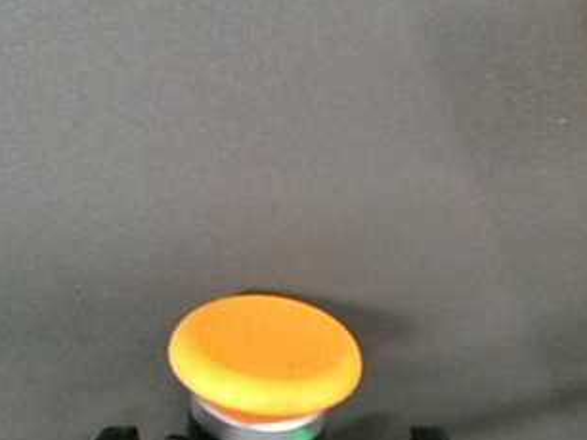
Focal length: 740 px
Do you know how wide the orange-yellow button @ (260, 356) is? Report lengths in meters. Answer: Approximately 0.039 meters.
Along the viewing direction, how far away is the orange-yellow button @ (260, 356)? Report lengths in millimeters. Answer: Roughly 149 millimeters.
